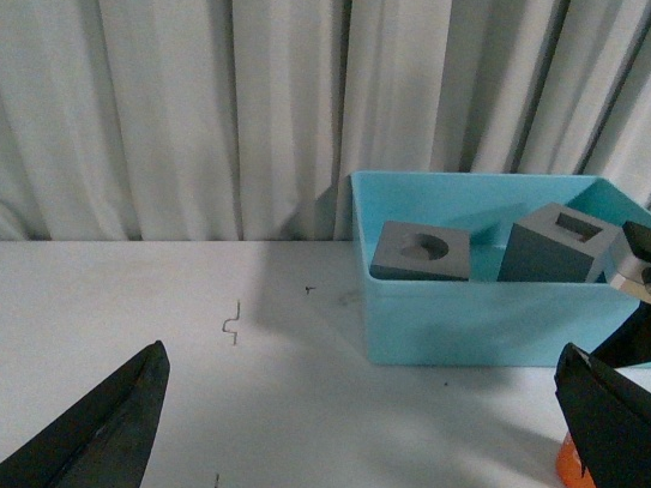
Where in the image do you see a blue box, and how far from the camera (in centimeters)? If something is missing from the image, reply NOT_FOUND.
<490, 326>, 42.6 cm
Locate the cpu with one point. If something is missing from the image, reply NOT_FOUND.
NOT_FOUND
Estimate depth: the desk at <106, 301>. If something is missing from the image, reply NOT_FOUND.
Roughly 52.4 cm
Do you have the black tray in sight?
No
